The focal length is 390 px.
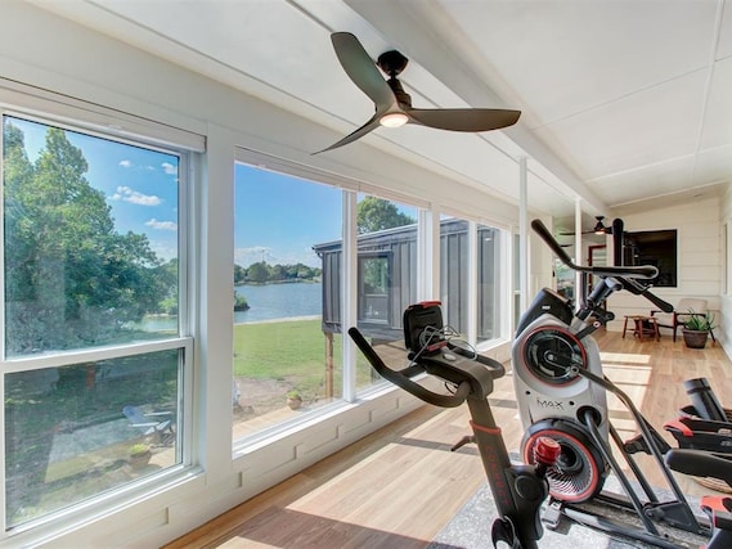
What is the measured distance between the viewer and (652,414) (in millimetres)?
3570

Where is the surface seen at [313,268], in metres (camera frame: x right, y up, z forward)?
(-0.42, 0.05, 3.05)

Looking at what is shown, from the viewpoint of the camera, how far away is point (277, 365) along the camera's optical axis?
2786mm

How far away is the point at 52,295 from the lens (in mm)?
1710

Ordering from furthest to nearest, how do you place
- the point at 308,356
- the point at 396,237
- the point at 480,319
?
the point at 480,319 → the point at 396,237 → the point at 308,356

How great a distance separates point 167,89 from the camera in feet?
6.43

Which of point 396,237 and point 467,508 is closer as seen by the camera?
point 467,508

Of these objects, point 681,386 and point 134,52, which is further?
point 681,386

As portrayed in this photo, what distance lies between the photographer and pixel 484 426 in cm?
157

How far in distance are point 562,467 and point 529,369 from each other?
1.77 ft

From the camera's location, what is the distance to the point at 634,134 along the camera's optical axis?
11.8ft

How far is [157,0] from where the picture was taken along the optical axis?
59.0 inches

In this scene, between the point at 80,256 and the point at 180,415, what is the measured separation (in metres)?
0.98

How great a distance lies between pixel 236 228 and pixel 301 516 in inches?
68.6

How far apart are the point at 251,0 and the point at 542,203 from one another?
5.62 metres

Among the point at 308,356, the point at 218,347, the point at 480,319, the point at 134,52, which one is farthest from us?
the point at 480,319

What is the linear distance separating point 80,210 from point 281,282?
1274 millimetres

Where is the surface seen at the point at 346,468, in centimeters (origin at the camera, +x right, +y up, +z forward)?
(-13, -135, 269)

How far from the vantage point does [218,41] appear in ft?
5.78

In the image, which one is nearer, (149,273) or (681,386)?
(149,273)

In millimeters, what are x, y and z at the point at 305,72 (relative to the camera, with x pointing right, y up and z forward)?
(-319, 1065, 2044)

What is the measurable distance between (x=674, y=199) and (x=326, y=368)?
7.88 metres

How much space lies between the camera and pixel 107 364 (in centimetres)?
187
